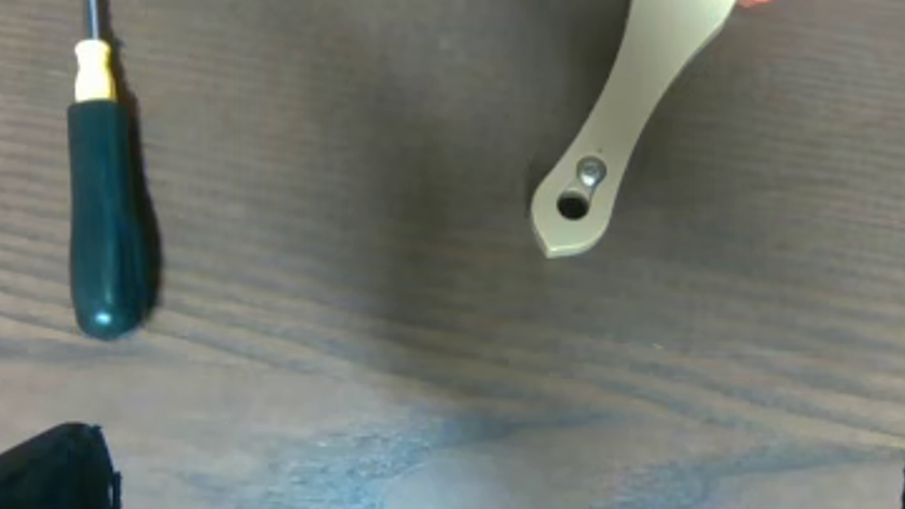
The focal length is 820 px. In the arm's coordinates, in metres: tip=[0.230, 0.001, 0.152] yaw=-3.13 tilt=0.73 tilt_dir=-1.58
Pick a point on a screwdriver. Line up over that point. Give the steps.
Screwdriver: pixel (111, 262)
Going straight down, the gripper lands at: (496, 438)
Gap right in the picture ≈ -0.119 m
Gap up in the picture ≈ 0.050 m
Picture right, in the arm's axes = (cos(yaw), sin(yaw)) = (cos(-3.13), sin(-3.13)) = (-1.000, -0.012)
Picture up, in the arm's axes = (-sin(yaw), cos(yaw)) = (0.012, -1.000)
Move = gap right * picture right + gap up * picture up = -0.119 * (-1.000, -0.012) + 0.050 * (0.012, -1.000) = (0.120, -0.049) m
New position = tip + move = (0.230, 0.001) + (0.120, -0.049) = (0.350, -0.048) m
Distance to move = sqrt(0.120^2 + (-0.049)^2) = 0.130 m
Lined up to begin with (within 0.02 m)? 0.130 >= 0.02, so no
